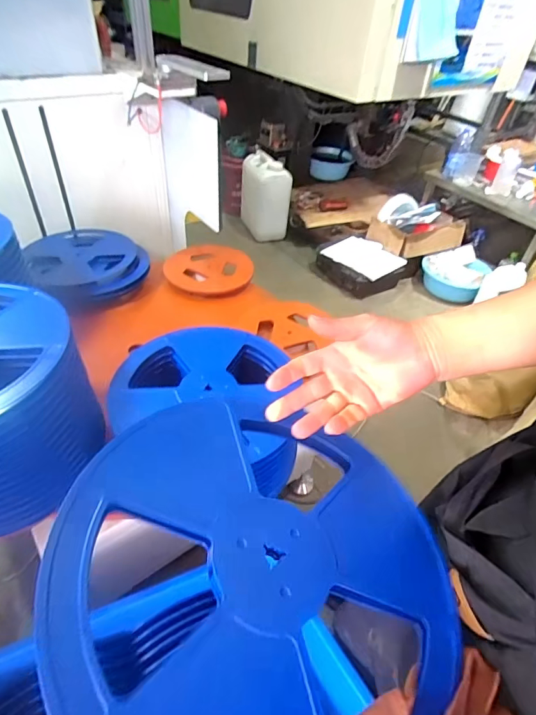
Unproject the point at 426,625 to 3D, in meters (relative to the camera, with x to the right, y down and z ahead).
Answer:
(0.125, 0.212, 0.328)

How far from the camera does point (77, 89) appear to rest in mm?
1168

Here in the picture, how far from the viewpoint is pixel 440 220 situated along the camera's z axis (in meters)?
2.299

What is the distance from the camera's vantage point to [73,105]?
1175mm

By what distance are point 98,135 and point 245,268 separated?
593mm

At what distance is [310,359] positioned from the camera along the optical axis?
1.351ft

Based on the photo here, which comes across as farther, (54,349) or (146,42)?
(146,42)

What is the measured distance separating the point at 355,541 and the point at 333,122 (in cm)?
267.1

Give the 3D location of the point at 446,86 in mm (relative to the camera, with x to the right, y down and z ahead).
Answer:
(911, -1380, 2114)

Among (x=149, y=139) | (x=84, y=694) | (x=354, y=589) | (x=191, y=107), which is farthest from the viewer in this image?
(x=149, y=139)

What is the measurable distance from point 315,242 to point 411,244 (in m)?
0.561

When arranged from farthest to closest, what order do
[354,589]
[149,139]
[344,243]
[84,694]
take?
[344,243]
[149,139]
[354,589]
[84,694]

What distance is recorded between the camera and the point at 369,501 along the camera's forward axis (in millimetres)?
399

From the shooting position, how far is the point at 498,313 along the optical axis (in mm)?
363

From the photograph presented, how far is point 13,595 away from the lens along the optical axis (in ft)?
3.547

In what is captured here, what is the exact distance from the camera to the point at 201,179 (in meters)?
1.278

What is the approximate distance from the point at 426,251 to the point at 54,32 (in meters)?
1.828

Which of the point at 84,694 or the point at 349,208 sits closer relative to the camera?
the point at 84,694

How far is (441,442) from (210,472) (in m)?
1.372

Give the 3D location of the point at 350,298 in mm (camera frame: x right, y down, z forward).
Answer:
(439, -310, 2199)

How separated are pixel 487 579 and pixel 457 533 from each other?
0.157 ft

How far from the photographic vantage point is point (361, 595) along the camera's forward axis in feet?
1.087

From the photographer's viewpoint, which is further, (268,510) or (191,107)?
(191,107)
